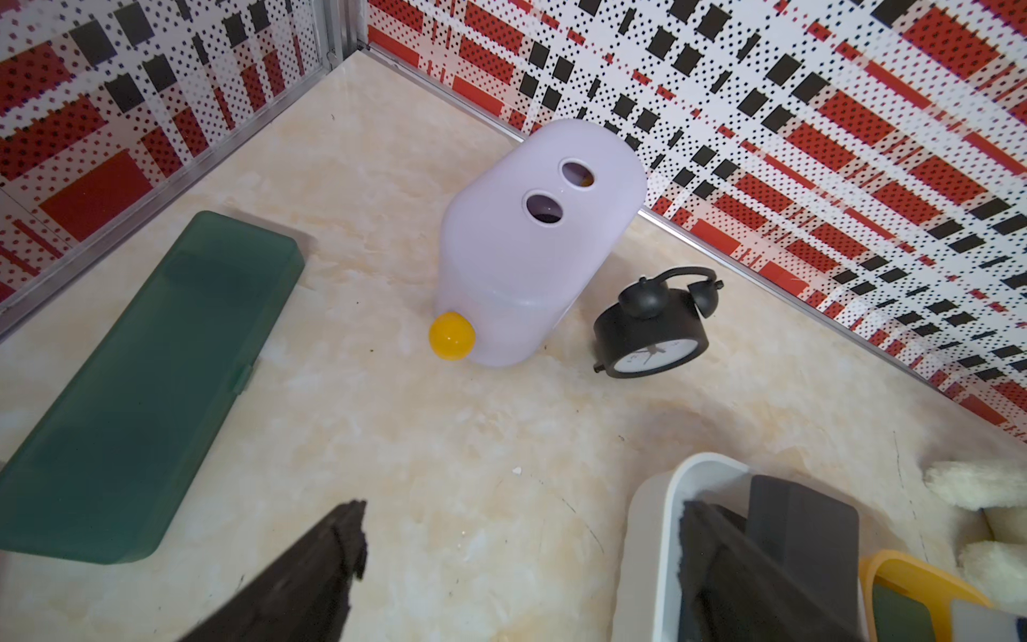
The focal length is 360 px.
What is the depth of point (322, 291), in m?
0.285
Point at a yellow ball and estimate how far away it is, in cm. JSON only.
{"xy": [453, 335], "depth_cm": 23.3}
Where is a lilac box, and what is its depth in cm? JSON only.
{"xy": [533, 239], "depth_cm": 22.9}
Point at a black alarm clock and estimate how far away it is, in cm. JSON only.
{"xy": [651, 333], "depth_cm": 27.3}
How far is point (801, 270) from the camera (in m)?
0.496
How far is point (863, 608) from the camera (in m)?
0.246
